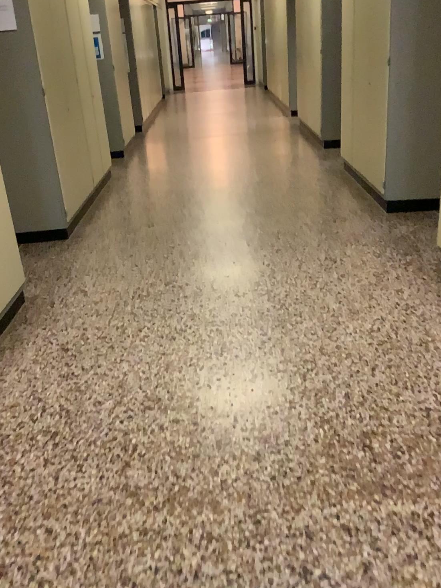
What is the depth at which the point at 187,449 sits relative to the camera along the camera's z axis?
2.47 metres

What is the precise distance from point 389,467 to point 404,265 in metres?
2.13

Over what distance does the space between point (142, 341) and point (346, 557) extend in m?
1.81

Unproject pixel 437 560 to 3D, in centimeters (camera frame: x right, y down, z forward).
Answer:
(63, 78, 183)

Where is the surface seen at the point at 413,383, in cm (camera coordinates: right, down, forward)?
(84, 39, 278)

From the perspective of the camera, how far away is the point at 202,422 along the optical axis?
104 inches

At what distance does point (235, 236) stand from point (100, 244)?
1061mm

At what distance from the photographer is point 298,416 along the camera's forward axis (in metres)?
2.62

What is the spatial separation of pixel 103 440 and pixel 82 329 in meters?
1.17

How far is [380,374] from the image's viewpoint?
113 inches

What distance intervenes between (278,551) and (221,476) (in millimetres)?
429

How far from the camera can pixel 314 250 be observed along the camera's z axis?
454 centimetres

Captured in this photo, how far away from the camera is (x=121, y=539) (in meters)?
2.01

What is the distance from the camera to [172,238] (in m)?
5.01

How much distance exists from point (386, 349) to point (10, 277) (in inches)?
83.1

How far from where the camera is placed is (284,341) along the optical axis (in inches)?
129

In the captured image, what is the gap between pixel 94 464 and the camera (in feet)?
7.90

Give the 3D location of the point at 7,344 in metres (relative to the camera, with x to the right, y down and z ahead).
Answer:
(-1.17, 0.28, 3.49)
